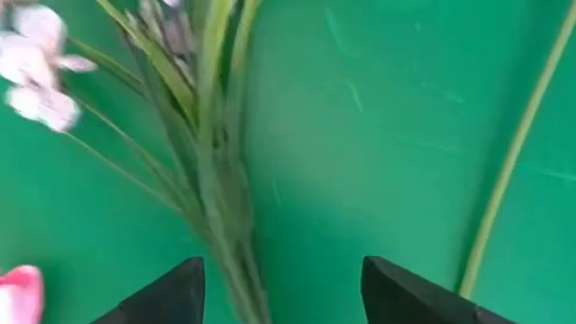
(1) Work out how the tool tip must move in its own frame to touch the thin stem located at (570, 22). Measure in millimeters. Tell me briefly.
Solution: Estimate: 121 millimetres to the right, 72 millimetres up and 76 millimetres forward.
